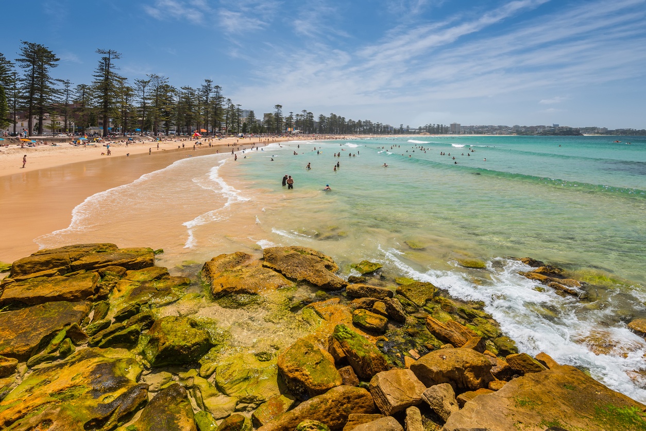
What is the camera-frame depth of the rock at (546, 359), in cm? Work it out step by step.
Opposite edges: (538, 353), (554, 367)
Real size parallel to the image plane ≈ 36.5 cm
Size in the image = sqrt((554 - 538)^2 + (367 - 353)^2) = 21 px
Focal length ≈ 290 px
Distance = focal length * real size / size in the image = 290 * 36.5 / 21 = 504.0 cm
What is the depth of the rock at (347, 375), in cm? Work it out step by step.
Opposite edges: (347, 365), (354, 386)
Real size parallel to the image plane ≈ 31.8 cm
Size in the image = sqrt((354 - 347)^2 + (386 - 365)^2) = 22 px
Distance = focal length * real size / size in the image = 290 * 31.8 / 22 = 419.2 cm
